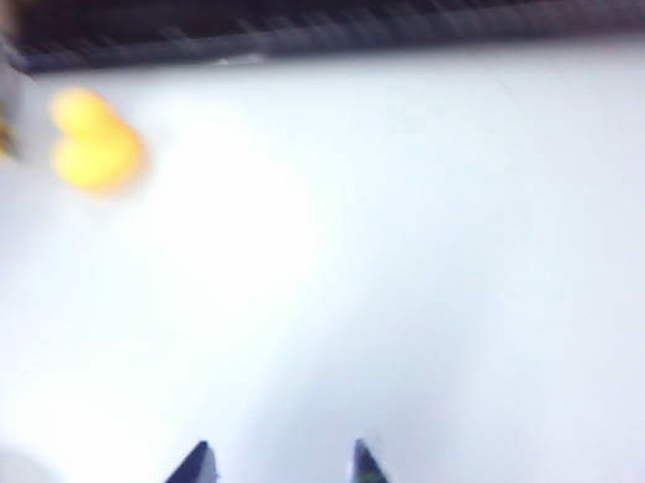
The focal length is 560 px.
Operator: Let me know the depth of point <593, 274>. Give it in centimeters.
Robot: Looks like 22.3 centimeters.
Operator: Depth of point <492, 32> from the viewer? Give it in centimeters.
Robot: That's 28.2 centimeters.
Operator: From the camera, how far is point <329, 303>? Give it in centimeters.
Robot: That's 24.7 centimeters.
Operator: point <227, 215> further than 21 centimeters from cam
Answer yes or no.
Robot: yes
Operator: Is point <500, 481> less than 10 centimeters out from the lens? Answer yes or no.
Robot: no
